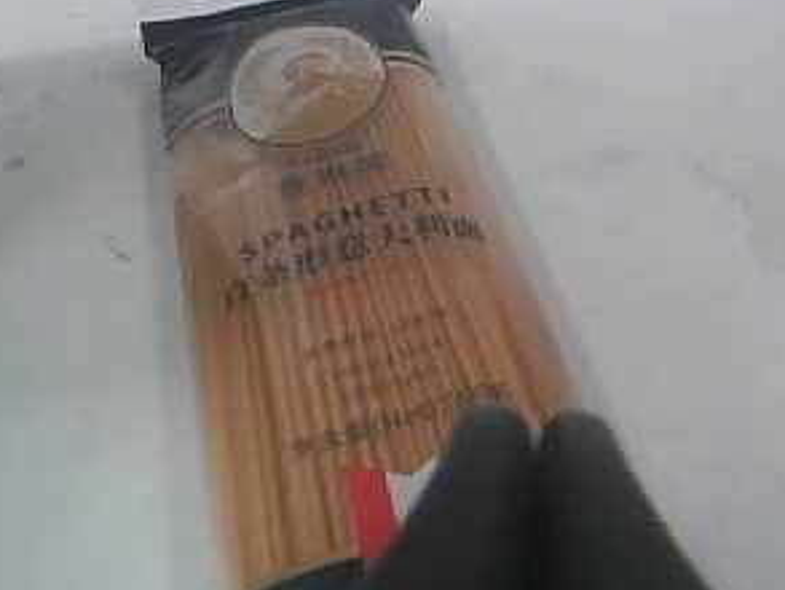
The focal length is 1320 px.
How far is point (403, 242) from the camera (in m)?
0.351
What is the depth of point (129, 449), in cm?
34.2
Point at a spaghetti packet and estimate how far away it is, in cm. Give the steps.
Position in the image: (363, 307)
Endpoints: (193, 350), (536, 304)
Apparent size = √((536 - 193)² + (350 - 304)²) = 346 px
True size ≈ 9.0 cm
Depth = focal length · true size / apparent size = 1320 · 9.0 / 346 = 34.3 cm
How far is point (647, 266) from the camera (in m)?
0.383
